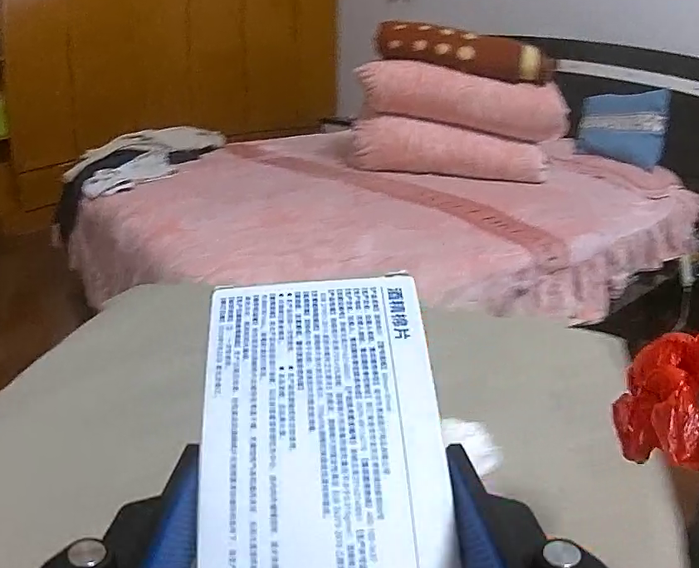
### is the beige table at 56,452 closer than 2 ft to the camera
yes

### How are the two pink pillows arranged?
Stacked one on the other

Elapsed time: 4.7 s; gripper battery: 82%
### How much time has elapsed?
4.7 s

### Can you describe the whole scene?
A gripper holds a white box printed with Chinese text above a beige surface, with a crumpled red plastic item off to the right. Behind it is a bed with a pink cover, stacked pink pillows, a blue cushion and some clothes. A wooden wardrobe stands along the back wall.

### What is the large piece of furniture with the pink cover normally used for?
It is a bed, normally used for sleeping and resting.

